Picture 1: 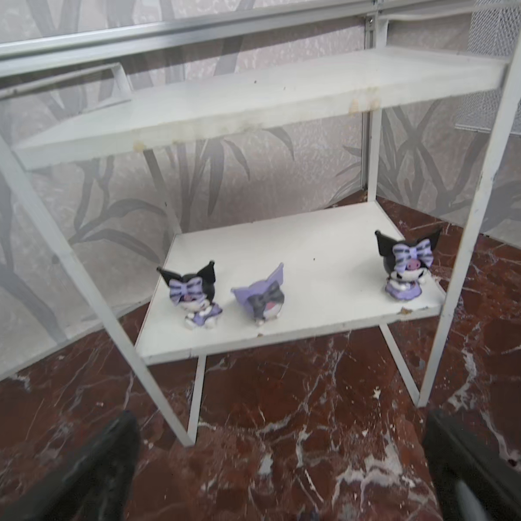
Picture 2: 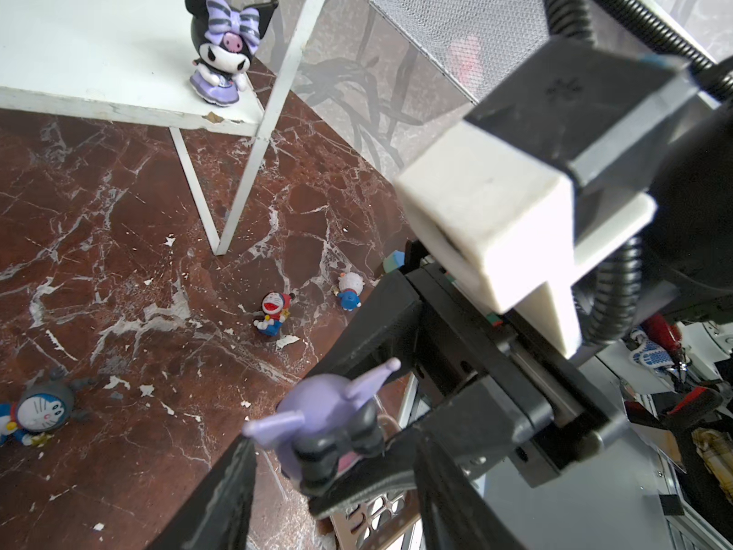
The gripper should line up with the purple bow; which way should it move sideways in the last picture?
Left.
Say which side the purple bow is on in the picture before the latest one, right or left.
Right.
